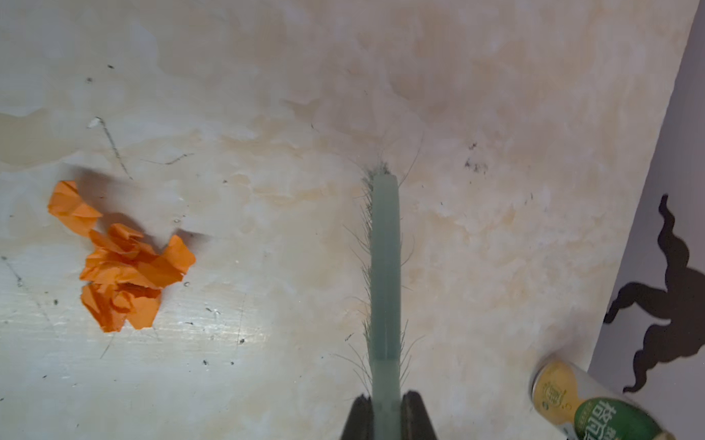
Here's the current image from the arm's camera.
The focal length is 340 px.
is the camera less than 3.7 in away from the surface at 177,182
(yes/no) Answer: no
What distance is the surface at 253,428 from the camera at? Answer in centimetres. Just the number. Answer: 26.8
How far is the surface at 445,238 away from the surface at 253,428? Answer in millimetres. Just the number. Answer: 207
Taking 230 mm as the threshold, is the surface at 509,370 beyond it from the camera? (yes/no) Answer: yes
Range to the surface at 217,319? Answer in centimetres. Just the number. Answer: 24.7
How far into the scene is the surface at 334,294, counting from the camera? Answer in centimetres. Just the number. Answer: 27.2
